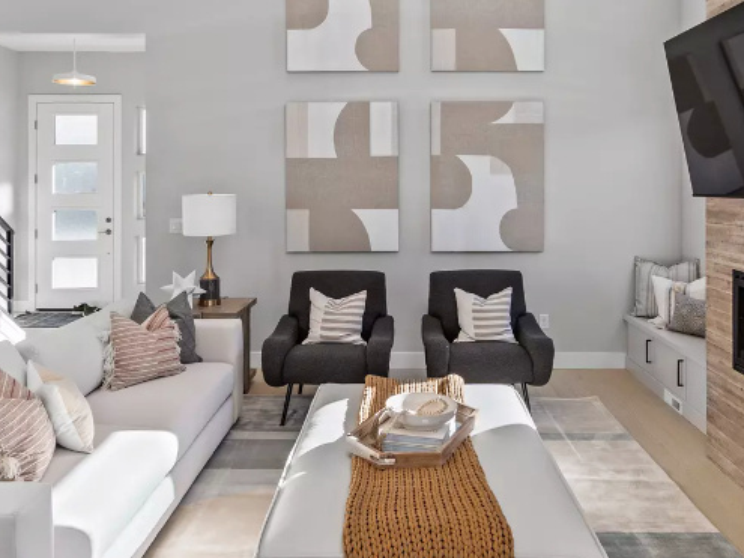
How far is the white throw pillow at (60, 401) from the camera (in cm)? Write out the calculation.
Opposite edges: (35, 362), (82, 453)
True span ≈ 36.3 cm
Span in pixels = √((82 - 35)² + (453 - 362)²) = 102 px
Focal length ≈ 750 px
Depth = focal length · true span / span in pixels = 750 · 36.3 / 102 = 266.9 cm
